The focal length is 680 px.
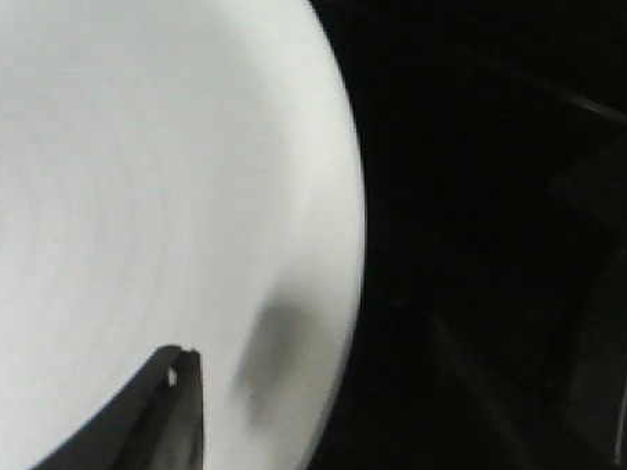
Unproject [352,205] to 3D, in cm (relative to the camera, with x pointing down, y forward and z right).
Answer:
(-0.6, 13.0, 0.8)

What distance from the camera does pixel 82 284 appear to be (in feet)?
0.489

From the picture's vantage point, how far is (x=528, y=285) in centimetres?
15.0

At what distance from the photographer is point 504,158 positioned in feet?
0.502

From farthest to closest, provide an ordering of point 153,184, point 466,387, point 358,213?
point 153,184
point 358,213
point 466,387

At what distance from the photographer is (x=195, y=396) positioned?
0.329ft

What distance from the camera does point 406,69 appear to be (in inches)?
6.11

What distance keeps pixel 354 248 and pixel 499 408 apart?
4.8cm

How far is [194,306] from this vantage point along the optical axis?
14.4cm

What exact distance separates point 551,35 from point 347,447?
10.2cm

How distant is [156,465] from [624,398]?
0.320 feet

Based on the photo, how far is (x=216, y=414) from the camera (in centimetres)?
13.4

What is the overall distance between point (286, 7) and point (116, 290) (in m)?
0.070

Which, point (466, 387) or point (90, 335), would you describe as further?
point (90, 335)

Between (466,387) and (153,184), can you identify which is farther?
(153,184)

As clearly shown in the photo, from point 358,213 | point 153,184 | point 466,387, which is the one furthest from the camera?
point 153,184

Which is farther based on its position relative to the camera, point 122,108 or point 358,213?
point 122,108

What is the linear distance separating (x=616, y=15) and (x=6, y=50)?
139 millimetres

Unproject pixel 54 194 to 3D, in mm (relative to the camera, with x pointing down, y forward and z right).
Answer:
(-9, 151, -58)

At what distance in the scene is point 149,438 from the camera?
83mm

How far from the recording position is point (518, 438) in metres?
0.082

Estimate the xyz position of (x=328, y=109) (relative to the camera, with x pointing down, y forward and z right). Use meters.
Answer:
(-0.024, 0.132, 0.003)
